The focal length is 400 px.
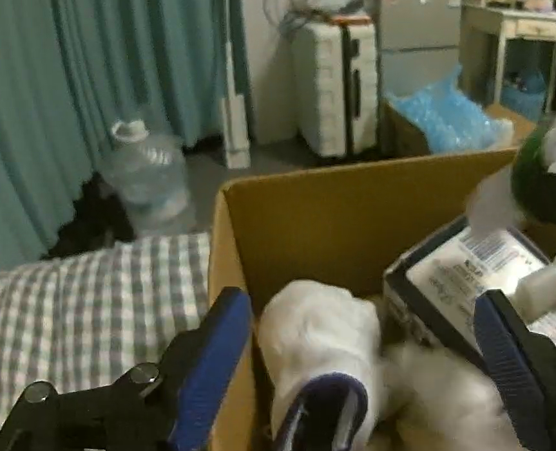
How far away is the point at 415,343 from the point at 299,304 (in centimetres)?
6.4

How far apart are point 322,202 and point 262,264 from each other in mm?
57

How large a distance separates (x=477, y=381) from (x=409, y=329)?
54 mm

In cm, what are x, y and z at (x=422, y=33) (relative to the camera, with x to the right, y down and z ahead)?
(57.5, -79.9, 142.6)

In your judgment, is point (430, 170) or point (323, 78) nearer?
point (430, 170)

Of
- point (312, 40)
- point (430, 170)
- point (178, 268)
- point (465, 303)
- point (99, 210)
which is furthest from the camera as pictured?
point (99, 210)

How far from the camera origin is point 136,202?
1375 millimetres

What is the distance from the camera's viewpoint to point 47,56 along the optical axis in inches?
56.46

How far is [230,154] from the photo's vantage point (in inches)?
73.95

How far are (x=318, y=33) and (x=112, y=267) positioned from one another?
1.30m

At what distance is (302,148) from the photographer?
192.5 cm

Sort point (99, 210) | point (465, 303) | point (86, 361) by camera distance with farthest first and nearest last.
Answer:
1. point (99, 210)
2. point (86, 361)
3. point (465, 303)

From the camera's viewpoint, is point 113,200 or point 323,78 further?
point 113,200

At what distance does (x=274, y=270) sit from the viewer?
10.02 inches

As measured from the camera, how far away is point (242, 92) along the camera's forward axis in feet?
6.17

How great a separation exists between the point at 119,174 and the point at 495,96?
164.3cm

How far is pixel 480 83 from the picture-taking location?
1.70 meters

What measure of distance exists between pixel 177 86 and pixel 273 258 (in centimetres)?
179.1

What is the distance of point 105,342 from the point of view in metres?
0.28

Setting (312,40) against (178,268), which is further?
(312,40)

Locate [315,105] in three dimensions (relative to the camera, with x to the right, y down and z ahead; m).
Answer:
(0.146, -0.493, 1.588)

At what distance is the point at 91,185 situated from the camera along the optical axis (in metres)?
1.75

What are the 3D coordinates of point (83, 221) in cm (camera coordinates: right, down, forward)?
(-83.4, -0.1, 154.9)
